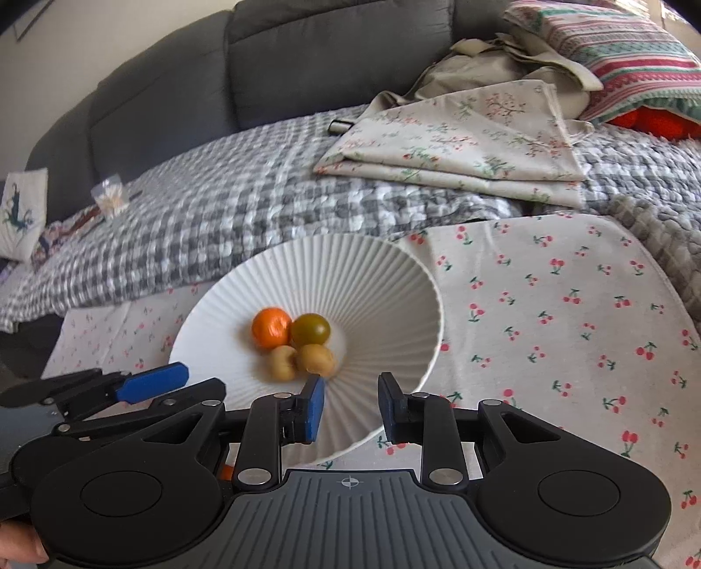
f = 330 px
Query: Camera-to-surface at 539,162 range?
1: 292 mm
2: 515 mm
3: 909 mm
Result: 1
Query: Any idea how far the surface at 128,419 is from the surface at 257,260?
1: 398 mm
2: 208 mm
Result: 2
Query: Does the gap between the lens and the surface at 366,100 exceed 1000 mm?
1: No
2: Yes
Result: 1
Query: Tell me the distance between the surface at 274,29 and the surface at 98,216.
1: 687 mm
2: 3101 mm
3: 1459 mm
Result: 1
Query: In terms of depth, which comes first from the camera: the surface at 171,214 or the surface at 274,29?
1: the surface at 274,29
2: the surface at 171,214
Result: 2
